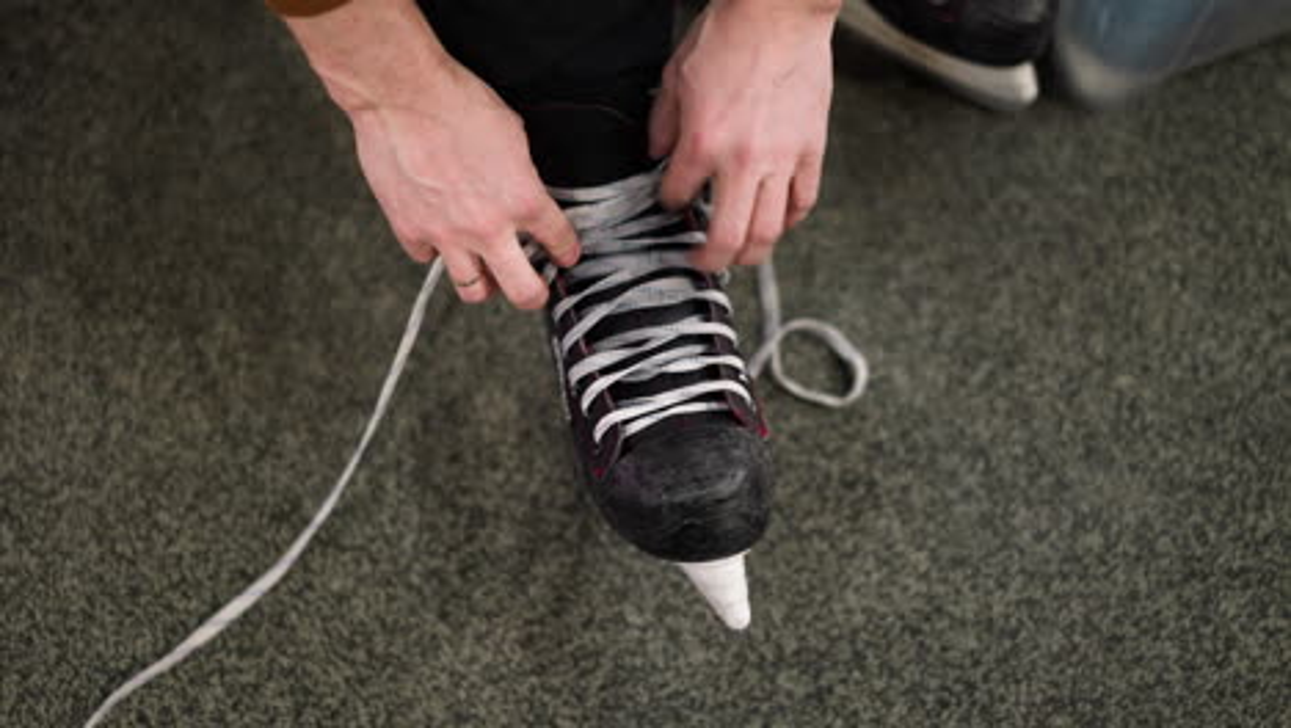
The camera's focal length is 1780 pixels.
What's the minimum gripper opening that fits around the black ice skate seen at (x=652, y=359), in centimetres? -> ~9.5 centimetres
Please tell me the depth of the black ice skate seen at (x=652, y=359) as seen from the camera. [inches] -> ~37.3 inches
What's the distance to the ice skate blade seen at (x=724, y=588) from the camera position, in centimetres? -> ~97.0 centimetres
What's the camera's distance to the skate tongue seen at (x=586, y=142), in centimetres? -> ~92.6 centimetres
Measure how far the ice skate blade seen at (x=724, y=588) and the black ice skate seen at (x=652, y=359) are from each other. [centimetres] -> ~13.3 centimetres
